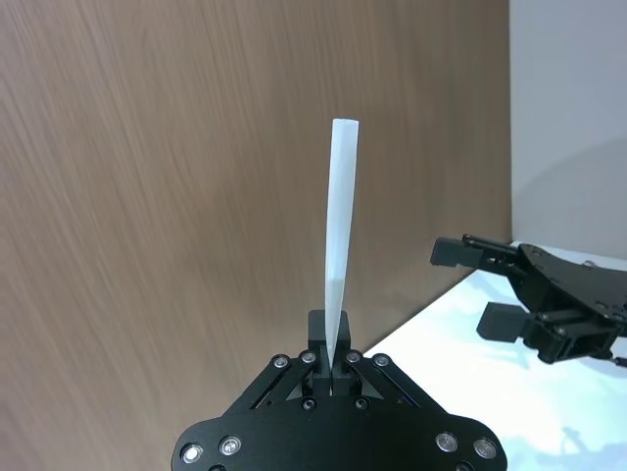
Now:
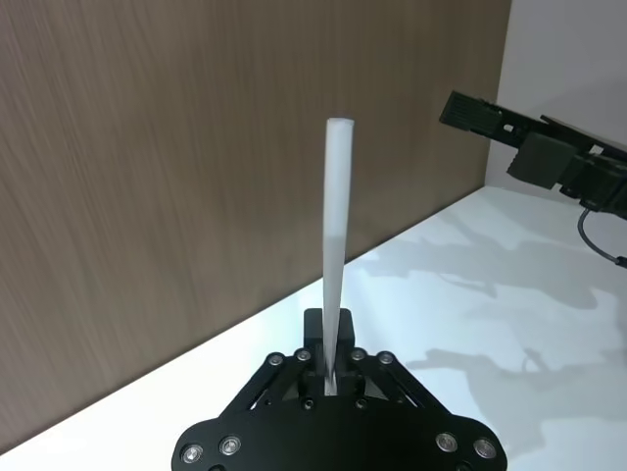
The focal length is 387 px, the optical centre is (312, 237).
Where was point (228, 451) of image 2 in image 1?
on the gripper
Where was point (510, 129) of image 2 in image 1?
[493, 260]
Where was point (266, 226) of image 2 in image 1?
[301, 319]
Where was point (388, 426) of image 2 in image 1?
on the gripper
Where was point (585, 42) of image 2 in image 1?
[585, 107]
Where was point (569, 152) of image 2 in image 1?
[523, 315]
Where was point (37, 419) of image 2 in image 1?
out of view
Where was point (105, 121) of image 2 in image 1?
[160, 260]
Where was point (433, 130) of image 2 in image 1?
[450, 203]
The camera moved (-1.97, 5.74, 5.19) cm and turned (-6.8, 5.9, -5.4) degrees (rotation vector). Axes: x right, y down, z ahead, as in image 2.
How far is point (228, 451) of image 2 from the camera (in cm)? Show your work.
Same point in image 1: it moves with the camera, so can't triangulate
Estimated depth ≈ 12.1 cm
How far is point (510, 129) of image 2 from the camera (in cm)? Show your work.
Same point in image 1: (493, 260)
Lens distortion: small
Corrected for the turn = (493, 260) rotated by (6.8, -5.9, 5.4) degrees = (445, 228)
Parallax in y = 228 - 129 = 99 px
Pixels from centre = 228 - 237 = -9 px
Depth = (focal length × move down - pixels from centre × move ahead) / parallax = (387 × 5.74 - (-9) × 5.19) / 99 = (2221.38 - (-46.71)) / 99 = 2268.09 / 99 = 22.9 cm
